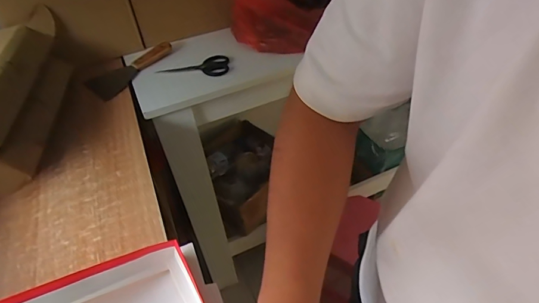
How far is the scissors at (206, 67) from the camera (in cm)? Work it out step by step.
Opposite edges: (156, 71), (228, 71)
True span parallel to the image plane ≈ 15.3 cm
Span in the image = 228 - 156 = 72 px
Focal length ≈ 370 px
Distance = focal length * true span / span in the image = 370 * 15.3 / 72 = 78.6 cm
